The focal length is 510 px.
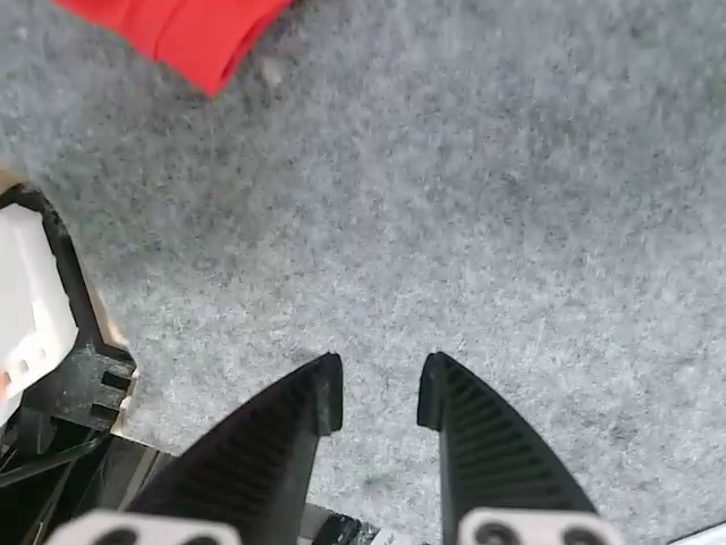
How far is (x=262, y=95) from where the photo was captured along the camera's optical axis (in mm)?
169

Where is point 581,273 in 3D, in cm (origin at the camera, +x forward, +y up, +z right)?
(22.2, -0.2, 9.6)

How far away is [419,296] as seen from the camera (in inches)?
8.42

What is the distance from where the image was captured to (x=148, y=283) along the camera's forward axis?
19.3cm

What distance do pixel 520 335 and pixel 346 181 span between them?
0.11 meters

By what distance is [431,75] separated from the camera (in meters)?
0.17

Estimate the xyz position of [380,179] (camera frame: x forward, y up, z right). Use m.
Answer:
(0.188, 0.032, 0.009)

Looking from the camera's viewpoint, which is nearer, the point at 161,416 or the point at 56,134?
the point at 56,134

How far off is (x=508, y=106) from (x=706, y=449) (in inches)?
9.41

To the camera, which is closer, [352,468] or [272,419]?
[272,419]

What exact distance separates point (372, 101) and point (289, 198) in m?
0.04

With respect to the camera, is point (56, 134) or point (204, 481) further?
point (56, 134)

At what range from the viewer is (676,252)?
0.732 ft

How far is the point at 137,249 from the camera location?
0.613ft

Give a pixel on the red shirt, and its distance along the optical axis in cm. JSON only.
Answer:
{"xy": [193, 34], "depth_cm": 15.4}

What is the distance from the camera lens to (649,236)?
0.713ft

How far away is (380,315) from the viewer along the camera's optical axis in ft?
0.71

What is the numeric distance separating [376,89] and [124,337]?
0.15 metres
